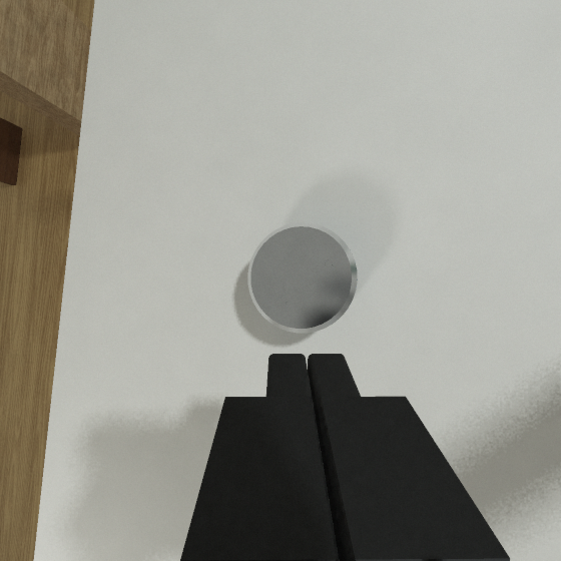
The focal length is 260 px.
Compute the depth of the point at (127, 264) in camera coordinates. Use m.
The camera is 0.275 m from the point at (127, 264).

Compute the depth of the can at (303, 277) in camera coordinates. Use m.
The camera is 0.193 m from the can at (303, 277).

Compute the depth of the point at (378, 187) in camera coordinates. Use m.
The camera is 0.214 m from the point at (378, 187).

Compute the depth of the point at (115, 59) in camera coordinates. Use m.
The camera is 0.286 m from the point at (115, 59).

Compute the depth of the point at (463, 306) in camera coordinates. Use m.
The camera is 0.197 m from the point at (463, 306).

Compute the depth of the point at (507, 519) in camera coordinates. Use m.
The camera is 0.187 m from the point at (507, 519).

